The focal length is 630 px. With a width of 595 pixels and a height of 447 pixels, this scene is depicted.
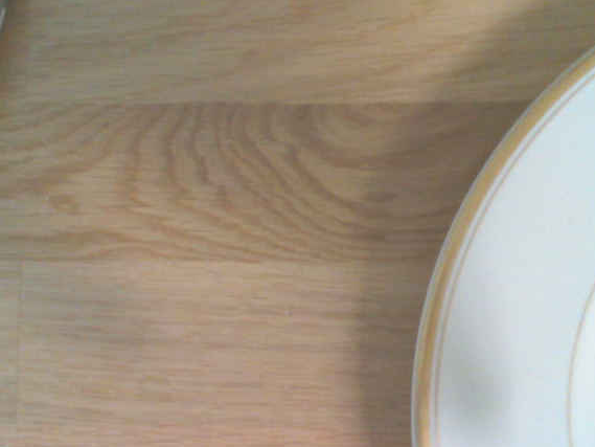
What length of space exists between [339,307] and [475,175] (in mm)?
59

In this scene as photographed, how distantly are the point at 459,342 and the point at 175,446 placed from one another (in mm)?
93

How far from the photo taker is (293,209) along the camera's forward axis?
201mm

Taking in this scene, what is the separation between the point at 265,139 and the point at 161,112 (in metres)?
0.03

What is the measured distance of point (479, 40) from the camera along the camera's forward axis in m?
0.20

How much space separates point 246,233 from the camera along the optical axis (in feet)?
0.66

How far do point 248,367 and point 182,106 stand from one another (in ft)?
0.28

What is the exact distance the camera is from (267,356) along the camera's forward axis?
0.20m

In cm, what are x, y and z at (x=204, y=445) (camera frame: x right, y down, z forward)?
(-2.9, 6.9, 19.7)

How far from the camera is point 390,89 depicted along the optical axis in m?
0.20

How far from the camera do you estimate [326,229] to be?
0.20m

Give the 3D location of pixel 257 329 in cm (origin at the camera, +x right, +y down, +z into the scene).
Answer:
(-1.3, 3.3, 19.9)

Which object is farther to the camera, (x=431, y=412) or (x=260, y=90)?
(x=260, y=90)

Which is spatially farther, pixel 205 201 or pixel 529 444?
pixel 205 201

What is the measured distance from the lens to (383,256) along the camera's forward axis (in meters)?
0.20

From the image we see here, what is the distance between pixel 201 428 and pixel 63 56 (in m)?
0.13

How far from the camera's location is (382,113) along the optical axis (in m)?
0.20

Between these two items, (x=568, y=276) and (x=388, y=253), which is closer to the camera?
(x=568, y=276)

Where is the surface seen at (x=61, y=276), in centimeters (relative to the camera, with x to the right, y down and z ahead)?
(-7.5, 1.7, 20.2)

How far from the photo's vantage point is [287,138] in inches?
7.97

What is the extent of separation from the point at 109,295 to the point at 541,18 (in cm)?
16.2
